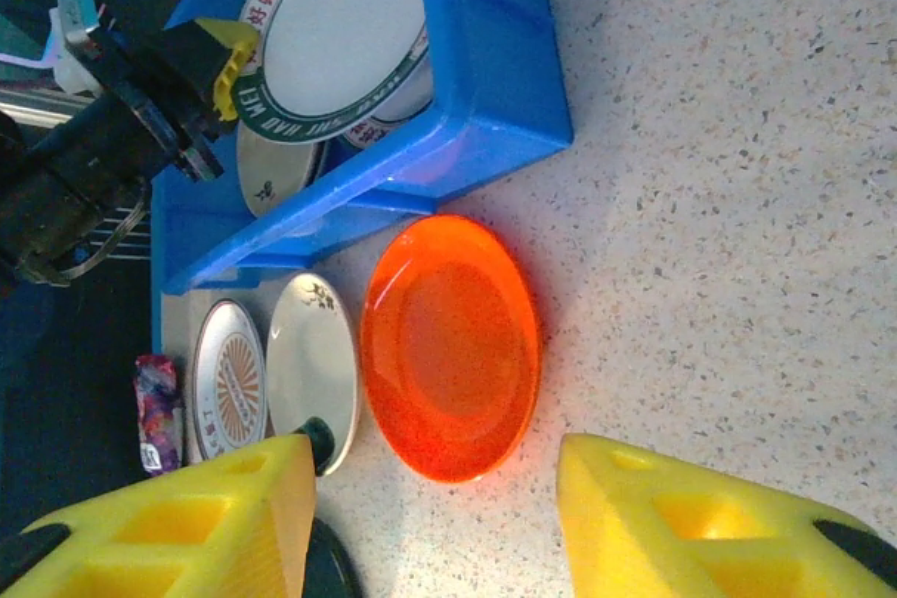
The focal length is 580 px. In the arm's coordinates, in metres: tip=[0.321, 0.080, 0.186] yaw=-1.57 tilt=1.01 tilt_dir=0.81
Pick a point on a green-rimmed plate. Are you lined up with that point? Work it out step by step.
Green-rimmed plate: pixel (333, 6)
Where the gripper would land if lowered straight down: (803, 393)
Offset right in the image ~ -0.207 m
Offset up in the image ~ 0.223 m
Image right, in the arm's axes = (cos(yaw), sin(yaw)) = (cos(-1.57), sin(-1.57)) = (0.001, -1.000)
Image up, in the arm's axes = (-sin(yaw), cos(yaw)) = (1.000, 0.001)
Move = offset right * image right + offset up * image up = -0.207 * (0.001, -1.000) + 0.223 * (1.000, 0.001) = (0.223, 0.207) m
Target = tip + move = (0.321, 0.080) + (0.223, 0.207) = (0.544, 0.287) m
Length of the move = sqrt(0.223**2 + 0.207**2) = 0.304 m
Lined up (within 0.02 m)? 0.304 >= 0.02, so no
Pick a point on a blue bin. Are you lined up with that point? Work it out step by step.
Blue bin: pixel (498, 117)
Where the gripper would land if lowered straight down: (803, 393)
Offset right in the image ~ -0.079 m
Offset up in the image ~ 0.112 m
Image right, in the arm's axes = (cos(yaw), sin(yaw)) = (cos(-1.57), sin(-1.57)) = (0.001, -1.000)
Image up, in the arm's axes = (-sin(yaw), cos(yaw)) = (1.000, 0.001)
Move = offset right * image right + offset up * image up = -0.079 * (0.001, -1.000) + 0.112 * (1.000, 0.001) = (0.112, 0.079) m
Target = tip + move = (0.321, 0.080) + (0.112, 0.079) = (0.433, 0.159) m
Length of the move = sqrt(0.112**2 + 0.079**2) = 0.137 m
Lined up (within 0.02 m)? 0.137 >= 0.02, so no
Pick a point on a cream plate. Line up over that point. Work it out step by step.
Cream plate: pixel (311, 350)
Where the gripper would land if lowered straight down: (803, 393)
Offset right in the image ~ -0.353 m
Offset up in the image ~ 0.016 m
Image right, in the arm's axes = (cos(yaw), sin(yaw)) = (cos(-1.57), sin(-1.57)) = (0.001, -1.000)
Image up, in the arm's axes = (-sin(yaw), cos(yaw)) = (1.000, 0.001)
Move = offset right * image right + offset up * image up = -0.353 * (0.001, -1.000) + 0.016 * (1.000, 0.001) = (0.016, 0.353) m
Target = tip + move = (0.321, 0.080) + (0.016, 0.353) = (0.337, 0.433) m
Length of the move = sqrt(0.016**2 + 0.353**2) = 0.353 m
Lined up already (within 0.02 m)? 0.353 >= 0.02, so no
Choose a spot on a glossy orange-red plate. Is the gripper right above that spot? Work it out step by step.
Glossy orange-red plate: pixel (448, 321)
Where the gripper would land if lowered straight down: (803, 393)
Offset right in the image ~ -0.184 m
Offset up in the image ~ 0.033 m
Image right, in the arm's axes = (cos(yaw), sin(yaw)) = (cos(-1.57), sin(-1.57)) = (0.001, -1.000)
Image up, in the arm's axes = (-sin(yaw), cos(yaw)) = (1.000, 0.001)
Move = offset right * image right + offset up * image up = -0.184 * (0.001, -1.000) + 0.033 * (1.000, 0.001) = (0.033, 0.184) m
Target = tip + move = (0.321, 0.080) + (0.033, 0.184) = (0.354, 0.264) m
Length of the move = sqrt(0.033**2 + 0.184**2) = 0.187 m
Lined up (within 0.02 m)? 0.187 >= 0.02, so no
